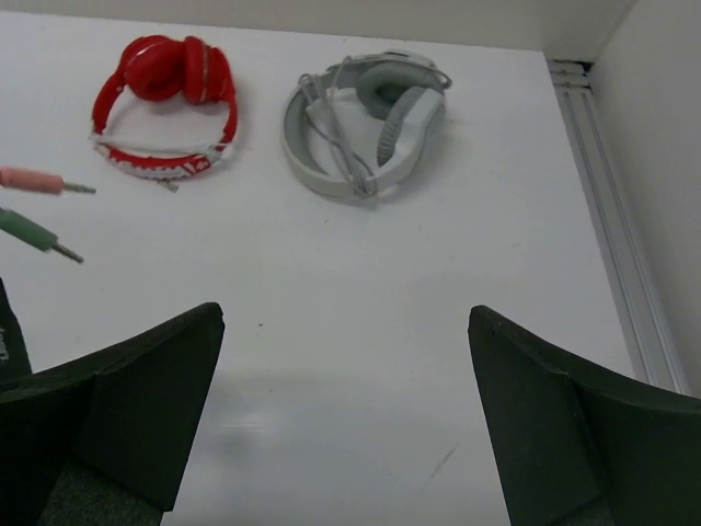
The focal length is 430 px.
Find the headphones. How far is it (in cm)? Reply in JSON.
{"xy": [400, 87], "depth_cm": 55.1}
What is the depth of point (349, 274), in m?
0.50
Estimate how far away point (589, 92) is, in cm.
70.5
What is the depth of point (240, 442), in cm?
41.2
